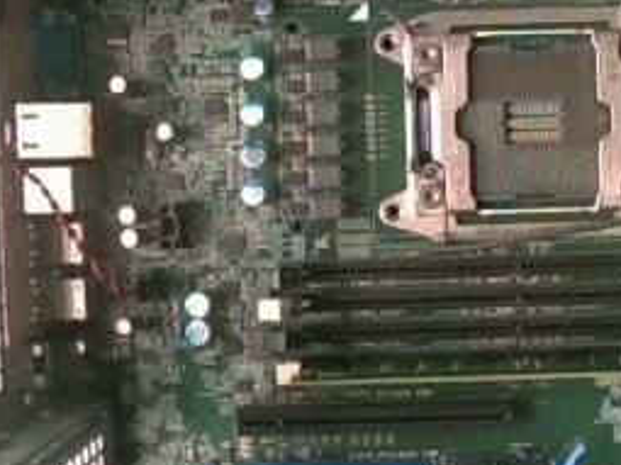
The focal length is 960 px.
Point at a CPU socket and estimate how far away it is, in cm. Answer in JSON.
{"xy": [532, 103], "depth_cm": 32.1}
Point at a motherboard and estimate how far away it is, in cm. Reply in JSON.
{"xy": [473, 161], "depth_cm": 32.1}
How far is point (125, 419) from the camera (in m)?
0.32
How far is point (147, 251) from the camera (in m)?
0.32
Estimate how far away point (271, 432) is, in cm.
31.8
